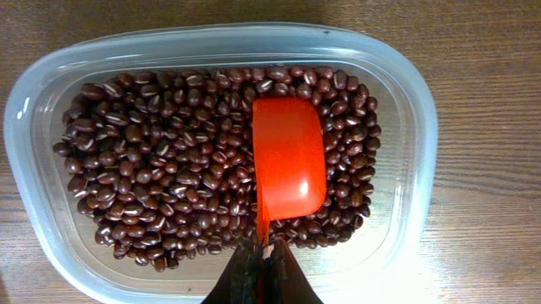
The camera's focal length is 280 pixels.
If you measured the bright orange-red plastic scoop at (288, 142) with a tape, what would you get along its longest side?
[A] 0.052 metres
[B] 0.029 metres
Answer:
A
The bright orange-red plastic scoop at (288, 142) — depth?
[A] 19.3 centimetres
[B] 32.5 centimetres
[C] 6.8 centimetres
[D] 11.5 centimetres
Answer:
D
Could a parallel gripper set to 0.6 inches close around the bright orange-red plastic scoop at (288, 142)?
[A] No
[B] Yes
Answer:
A
